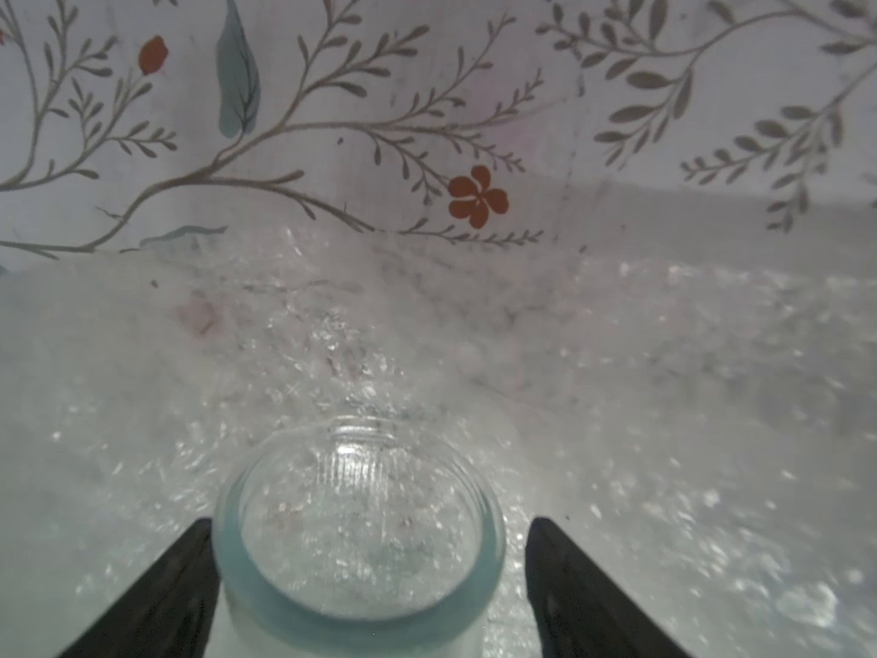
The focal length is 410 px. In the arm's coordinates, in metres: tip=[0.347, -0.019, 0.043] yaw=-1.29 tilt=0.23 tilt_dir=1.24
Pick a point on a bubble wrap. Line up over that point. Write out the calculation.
Bubble wrap: at (731, 422)
Where the gripper would land: (401, 442)
Error right in the image ~ 0.088 m
Error up in the image ~ 0.018 m
Image right, in the arm's axes = (cos(yaw), sin(yaw)) = (cos(-1.29), sin(-1.29)) = (0.277, -0.961)
Image up, in the arm's axes = (-sin(yaw), cos(yaw)) = (0.961, 0.277)
Move = error right * image right + error up * image up = 0.088 * (0.277, -0.961) + 0.018 * (0.961, 0.277) = (0.042, -0.080) m
Goal = tip + move = (0.347, -0.019) + (0.042, -0.080) = (0.389, -0.099) m
Length of the move = sqrt(0.042**2 + (-0.080)**2) = 0.090 m
Lined up before the move (within 0.02 m)? 0.090 >= 0.02, so no
